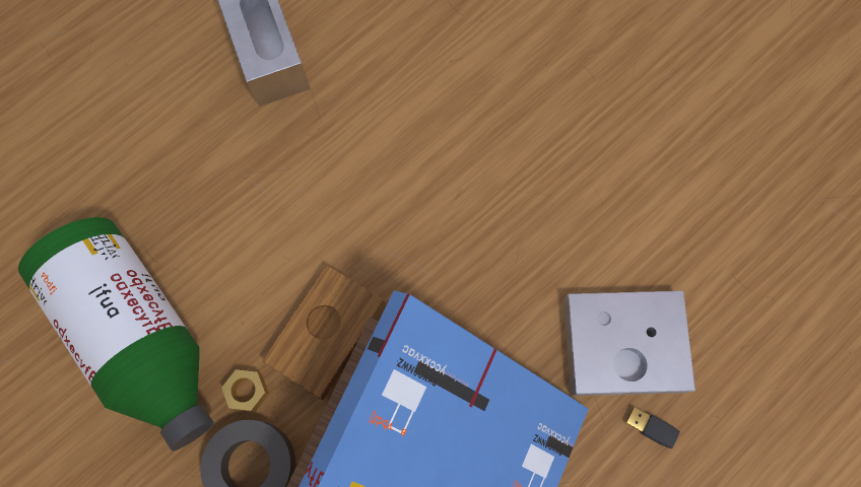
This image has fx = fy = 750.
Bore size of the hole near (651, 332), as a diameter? 0.7 centimeters
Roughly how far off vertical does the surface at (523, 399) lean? 46 deg
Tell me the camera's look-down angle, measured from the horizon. 75 deg
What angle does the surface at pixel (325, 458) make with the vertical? 45 deg
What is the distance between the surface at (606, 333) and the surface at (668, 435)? 7.8 centimeters
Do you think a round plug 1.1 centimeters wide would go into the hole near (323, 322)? yep
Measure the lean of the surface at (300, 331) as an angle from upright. 90 deg
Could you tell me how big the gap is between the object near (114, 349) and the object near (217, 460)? 0.5 centimeters
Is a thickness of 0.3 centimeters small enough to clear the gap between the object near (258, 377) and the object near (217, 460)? yep
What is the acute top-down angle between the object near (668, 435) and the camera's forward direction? 59 deg
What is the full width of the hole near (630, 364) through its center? 2.2 centimeters
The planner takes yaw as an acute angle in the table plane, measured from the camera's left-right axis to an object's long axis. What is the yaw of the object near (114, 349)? 52 deg
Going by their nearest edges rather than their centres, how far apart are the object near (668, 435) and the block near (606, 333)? 0.9 centimeters
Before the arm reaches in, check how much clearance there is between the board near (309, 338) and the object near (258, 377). 0.8 centimeters
